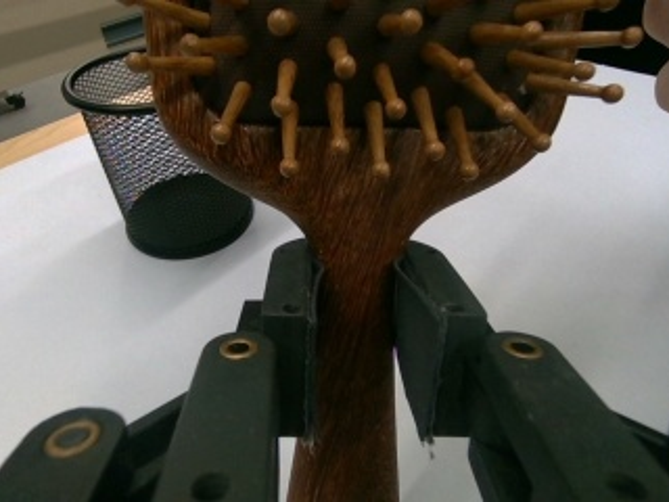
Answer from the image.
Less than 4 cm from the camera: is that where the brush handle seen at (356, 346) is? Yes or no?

No.

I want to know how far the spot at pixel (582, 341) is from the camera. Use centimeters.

22.0

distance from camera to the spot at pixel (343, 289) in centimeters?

8.8

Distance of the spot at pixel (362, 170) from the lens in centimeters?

8.2

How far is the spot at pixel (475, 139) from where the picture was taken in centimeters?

8.4

